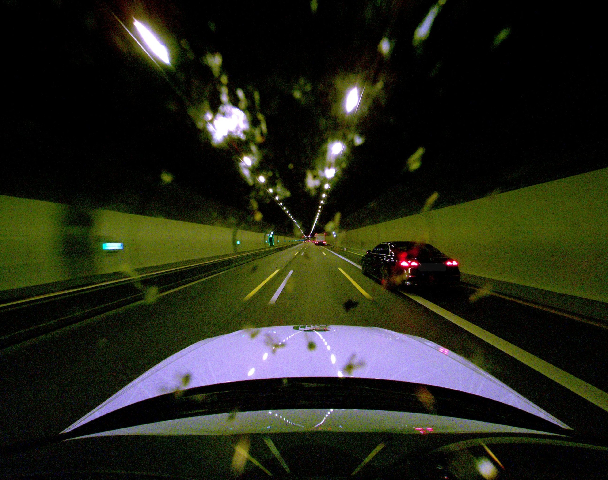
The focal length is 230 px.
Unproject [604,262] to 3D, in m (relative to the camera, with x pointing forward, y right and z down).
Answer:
(5.19, 6.77, 0.55)

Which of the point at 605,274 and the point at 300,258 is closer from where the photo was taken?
the point at 605,274

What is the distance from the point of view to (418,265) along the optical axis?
18.2ft

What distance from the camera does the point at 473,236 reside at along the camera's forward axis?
941 centimetres

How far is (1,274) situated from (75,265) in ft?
7.61

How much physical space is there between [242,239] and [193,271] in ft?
81.6

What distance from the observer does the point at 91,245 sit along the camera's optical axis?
1042 cm

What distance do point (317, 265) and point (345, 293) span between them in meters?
6.99

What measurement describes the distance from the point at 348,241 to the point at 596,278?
3573cm

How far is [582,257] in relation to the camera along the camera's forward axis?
5.62m

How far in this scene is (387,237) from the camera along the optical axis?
66.0 ft

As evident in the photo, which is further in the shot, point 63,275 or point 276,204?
point 276,204

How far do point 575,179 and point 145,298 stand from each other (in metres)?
11.3

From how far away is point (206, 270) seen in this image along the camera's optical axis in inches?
401

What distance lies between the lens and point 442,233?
11662 millimetres

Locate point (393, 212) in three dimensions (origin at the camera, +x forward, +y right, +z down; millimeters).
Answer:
(17139, 6452, -1954)

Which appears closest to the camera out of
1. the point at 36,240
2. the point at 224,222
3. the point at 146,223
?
the point at 36,240

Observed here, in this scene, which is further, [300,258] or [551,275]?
[300,258]

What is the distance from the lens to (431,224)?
12.6 metres

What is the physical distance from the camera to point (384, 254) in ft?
24.2

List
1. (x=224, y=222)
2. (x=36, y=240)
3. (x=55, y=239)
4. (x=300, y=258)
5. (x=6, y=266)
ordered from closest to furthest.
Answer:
1. (x=6, y=266)
2. (x=36, y=240)
3. (x=55, y=239)
4. (x=300, y=258)
5. (x=224, y=222)

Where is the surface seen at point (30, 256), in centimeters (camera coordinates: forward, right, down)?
(809, -990, 63)

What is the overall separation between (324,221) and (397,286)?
54267 millimetres
